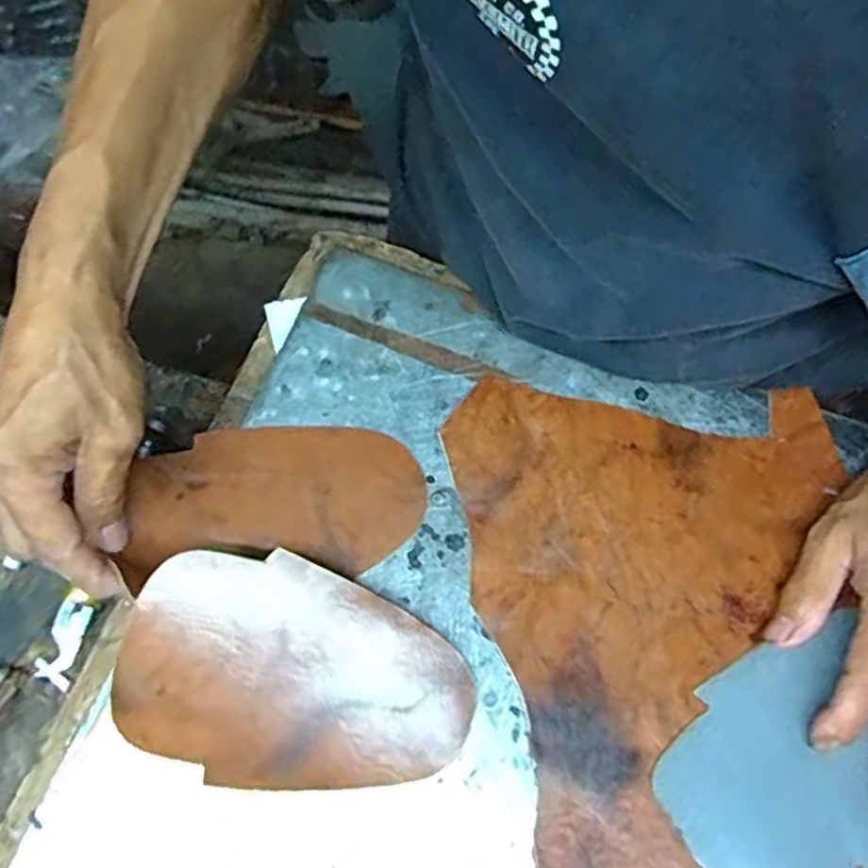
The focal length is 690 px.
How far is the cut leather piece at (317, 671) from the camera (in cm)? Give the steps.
Edges: (112, 683), (475, 685)
Real size ~ 16.9 cm
Apparent size = sqrt((475 - 112)**2 + (685 - 683)**2) = 363 px
Distance from the camera = focal length * real size / apparent size = 690 * 16.9 / 363 = 32.1 cm
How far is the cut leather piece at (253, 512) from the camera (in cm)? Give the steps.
Edges: (125, 512), (426, 489)
Real size ~ 15.9 cm
Apparent size = sqrt((426 - 125)**2 + (512 - 489)**2) = 302 px
Distance from the camera = focal length * real size / apparent size = 690 * 15.9 / 302 = 36.3 cm
